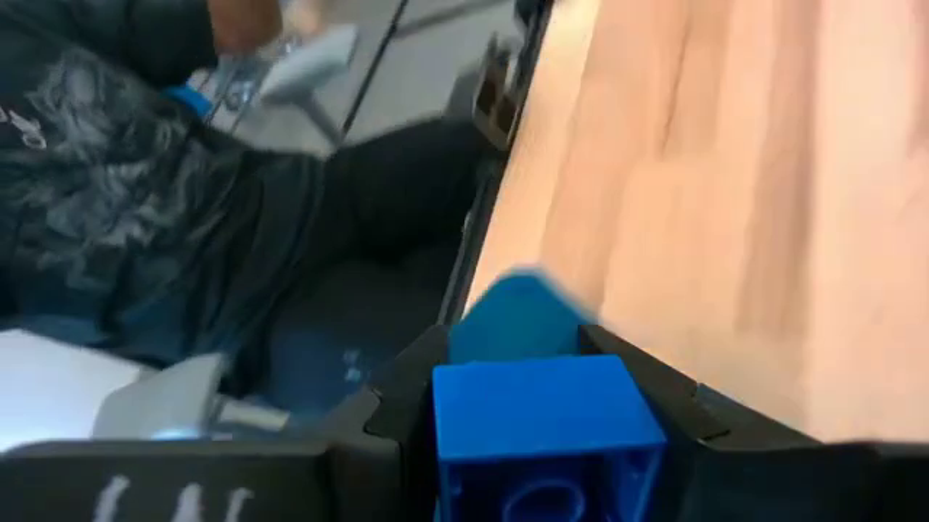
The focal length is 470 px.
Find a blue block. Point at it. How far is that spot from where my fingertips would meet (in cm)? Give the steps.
Where the fingertips would meet: at (512, 342), depth: about 10.9 cm
Blue block: at (540, 424), depth: about 6.7 cm
Forward = object depth - fingertip depth = 6.7 - 10.9 = -4.2 cm
Right of the fingertips: about 0.0 cm
Down from the fingertips: about 0.5 cm
Straight-line distance = sqrt(forward^2 + right^2 + down^2) = sqrt((-4.2)^2 + 0.0^2 + 0.5^2) = 4.2 cm
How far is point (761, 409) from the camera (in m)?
0.196
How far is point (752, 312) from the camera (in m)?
0.214
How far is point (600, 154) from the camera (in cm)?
30.5
